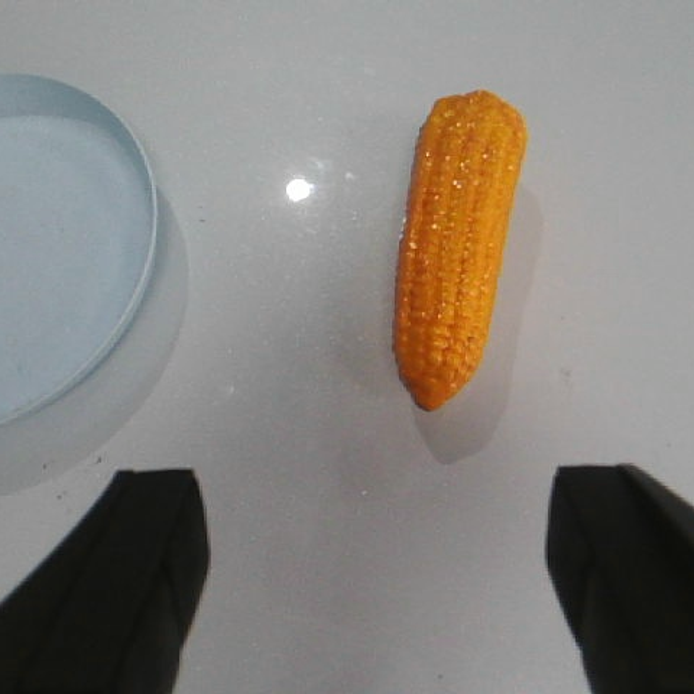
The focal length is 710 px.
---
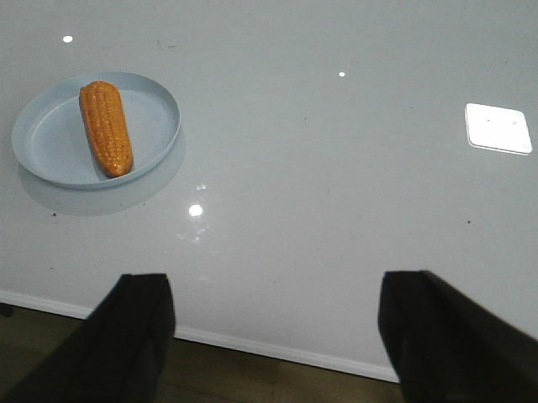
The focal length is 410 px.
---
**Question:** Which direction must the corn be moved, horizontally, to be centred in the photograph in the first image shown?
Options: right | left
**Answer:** left

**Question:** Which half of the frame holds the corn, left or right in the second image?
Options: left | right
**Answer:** left

